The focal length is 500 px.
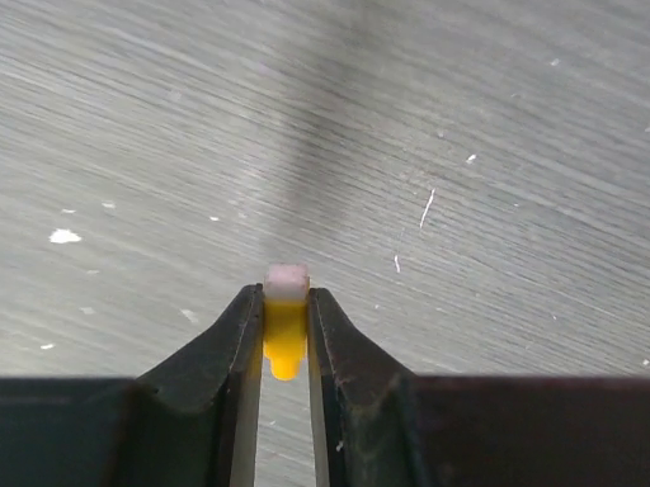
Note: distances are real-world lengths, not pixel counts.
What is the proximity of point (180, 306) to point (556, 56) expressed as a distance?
0.589ft

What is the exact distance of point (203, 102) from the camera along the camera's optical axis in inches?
7.29

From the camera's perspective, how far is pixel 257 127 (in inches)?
7.43

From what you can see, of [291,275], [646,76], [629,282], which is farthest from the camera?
[629,282]

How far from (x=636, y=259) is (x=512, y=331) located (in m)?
0.056

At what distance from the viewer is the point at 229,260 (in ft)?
0.699

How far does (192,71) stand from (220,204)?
0.053 meters

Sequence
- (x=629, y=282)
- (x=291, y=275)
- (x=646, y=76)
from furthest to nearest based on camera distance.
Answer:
(x=629, y=282) > (x=646, y=76) > (x=291, y=275)

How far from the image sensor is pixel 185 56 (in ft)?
0.585

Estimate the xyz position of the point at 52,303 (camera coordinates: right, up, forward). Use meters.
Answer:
(-0.128, -0.028, 0.225)

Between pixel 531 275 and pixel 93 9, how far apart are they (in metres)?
0.199

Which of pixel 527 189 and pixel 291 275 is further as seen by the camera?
pixel 527 189

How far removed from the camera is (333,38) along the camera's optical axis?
17.5 cm

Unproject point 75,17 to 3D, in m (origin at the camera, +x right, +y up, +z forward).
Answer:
(-0.091, 0.082, 0.173)

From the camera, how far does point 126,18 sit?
17.3 cm

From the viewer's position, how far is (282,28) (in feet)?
0.570

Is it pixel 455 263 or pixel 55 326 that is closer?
pixel 455 263

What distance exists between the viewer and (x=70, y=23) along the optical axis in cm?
17.4

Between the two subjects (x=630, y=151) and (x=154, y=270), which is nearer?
(x=630, y=151)

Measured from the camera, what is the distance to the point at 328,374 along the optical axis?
82 millimetres

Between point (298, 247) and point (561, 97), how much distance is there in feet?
0.371

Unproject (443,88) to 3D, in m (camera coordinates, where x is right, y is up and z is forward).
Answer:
(0.042, 0.056, 0.181)

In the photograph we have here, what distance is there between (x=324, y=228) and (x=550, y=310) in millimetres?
103
